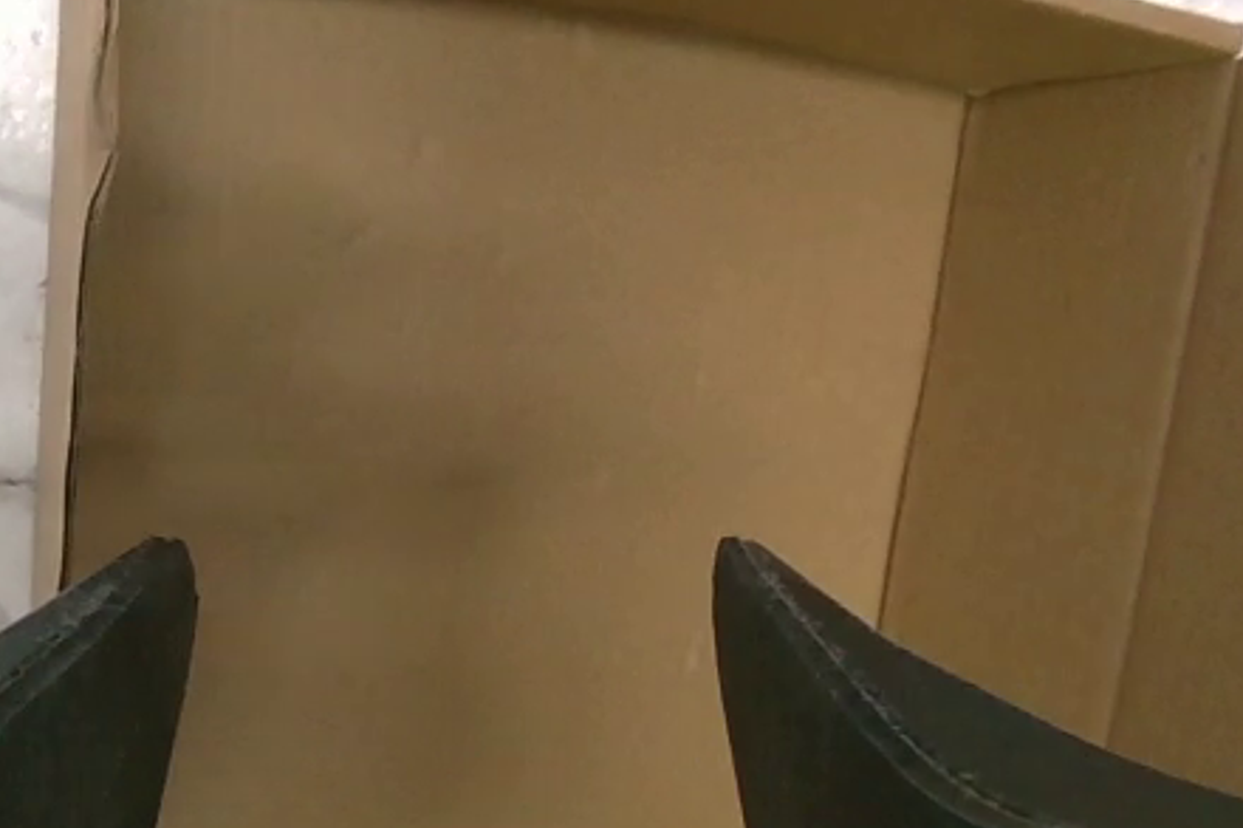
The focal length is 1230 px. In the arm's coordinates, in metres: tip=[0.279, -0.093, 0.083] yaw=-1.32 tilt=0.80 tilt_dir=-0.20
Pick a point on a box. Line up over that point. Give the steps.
Box: at (642, 219)
Spot straight below the gripper: (295, 458)
Error right in the image ≈ 0.066 m
Error up in the image ≈ 0.041 m
Image right, in the arm's axes = (cos(yaw), sin(yaw)) = (cos(-1.32), sin(-1.32)) = (0.248, -0.969)
Image up, in the arm's axes = (-sin(yaw), cos(yaw)) = (0.969, 0.248)
Move = error right · image right + error up · image up = 0.066 · (0.248, -0.969) + 0.041 · (0.969, 0.248) = (0.056, -0.054) m
New position = tip + move = (0.279, -0.093) + (0.056, -0.054) = (0.335, -0.147) m
Length of the move = √(0.056² + (-0.054)²) = 0.078 m
Lined up already (within 0.02 m)? 0.078 ≥ 0.02, so no
